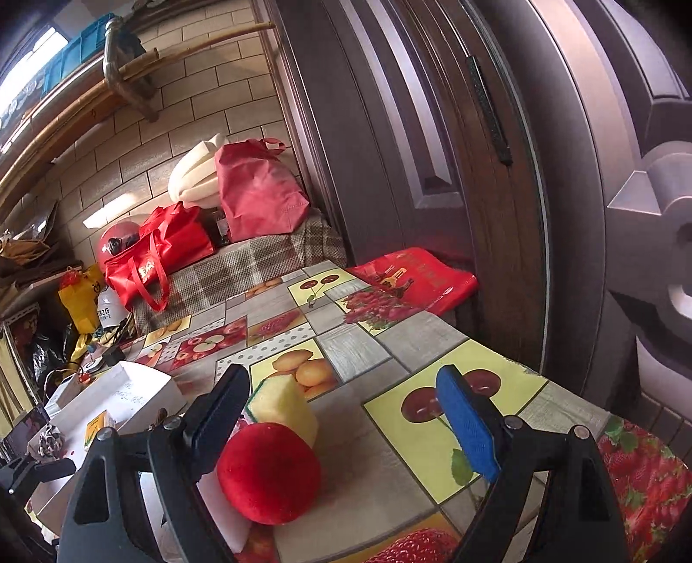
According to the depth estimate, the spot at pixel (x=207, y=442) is 66 millimetres from the camera.
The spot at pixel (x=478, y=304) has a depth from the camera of 572 millimetres.
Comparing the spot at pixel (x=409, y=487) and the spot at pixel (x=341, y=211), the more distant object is the spot at pixel (x=341, y=211).
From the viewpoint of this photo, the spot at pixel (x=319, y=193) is 848 millimetres away.
